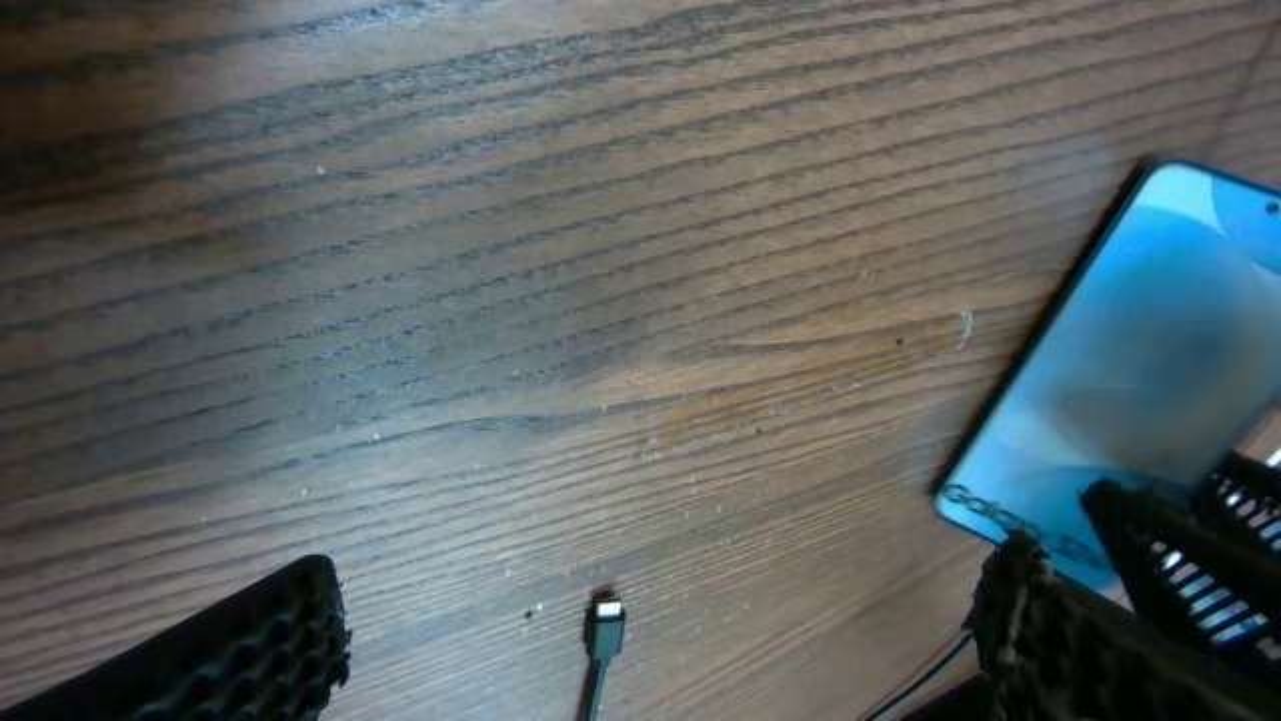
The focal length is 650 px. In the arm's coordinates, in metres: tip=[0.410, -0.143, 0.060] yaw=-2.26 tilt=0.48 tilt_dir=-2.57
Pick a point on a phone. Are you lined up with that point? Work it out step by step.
Phone: pixel (1145, 381)
Spot straight below the gripper: (504, 359)
Offset right in the image ≈ 0.226 m
Offset up in the image ≈ -0.057 m
Image right, in the arm's axes = (cos(yaw), sin(yaw)) = (cos(-2.26), sin(-2.26)) = (-0.636, -0.772)
Image up, in the arm's axes = (-sin(yaw), cos(yaw)) = (0.772, -0.636)
Move = offset right · image right + offset up · image up = 0.226 · (-0.636, -0.772) + (-0.057) · (0.772, -0.636) = (-0.188, -0.138) m
New position = tip + move = (0.410, -0.143) + (-0.188, -0.138) = (0.222, -0.281) m
Length of the move = √((-0.188)² + (-0.138)²) = 0.233 m
Lined up (within 0.02 m)? 0.233 ≥ 0.02, so no
